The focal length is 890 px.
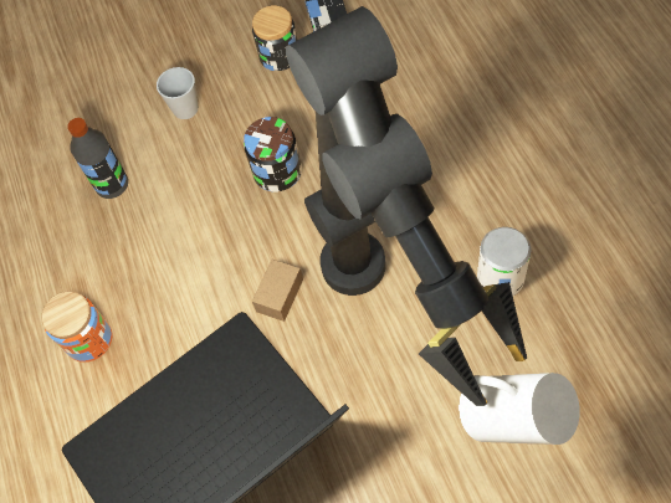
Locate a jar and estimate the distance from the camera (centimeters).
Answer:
(272,154), 144.5 centimeters

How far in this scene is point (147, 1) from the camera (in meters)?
1.776

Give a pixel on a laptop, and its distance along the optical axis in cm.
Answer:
[196,437], 134.3 cm

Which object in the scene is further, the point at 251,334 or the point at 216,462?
the point at 251,334

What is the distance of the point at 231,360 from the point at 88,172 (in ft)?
1.345

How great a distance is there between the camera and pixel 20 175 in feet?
5.282

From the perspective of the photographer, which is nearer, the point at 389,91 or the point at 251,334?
the point at 251,334

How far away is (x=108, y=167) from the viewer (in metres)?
1.497

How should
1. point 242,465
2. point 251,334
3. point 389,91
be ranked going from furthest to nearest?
point 389,91
point 251,334
point 242,465

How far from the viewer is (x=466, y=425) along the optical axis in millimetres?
1027

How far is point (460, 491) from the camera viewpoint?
1285 millimetres

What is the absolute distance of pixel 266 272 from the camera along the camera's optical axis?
1424mm

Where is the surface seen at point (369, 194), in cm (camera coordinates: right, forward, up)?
(3.5, 90.6, 5.8)

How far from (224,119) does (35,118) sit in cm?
36.8

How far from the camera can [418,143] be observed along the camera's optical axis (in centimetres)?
91.1

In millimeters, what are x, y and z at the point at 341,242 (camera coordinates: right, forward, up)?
(8, 1323, 13)

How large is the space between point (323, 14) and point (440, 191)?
0.435 m

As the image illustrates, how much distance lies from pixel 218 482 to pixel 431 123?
0.717 m

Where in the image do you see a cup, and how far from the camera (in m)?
(177,87), 1.626 m

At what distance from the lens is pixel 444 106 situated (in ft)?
5.226
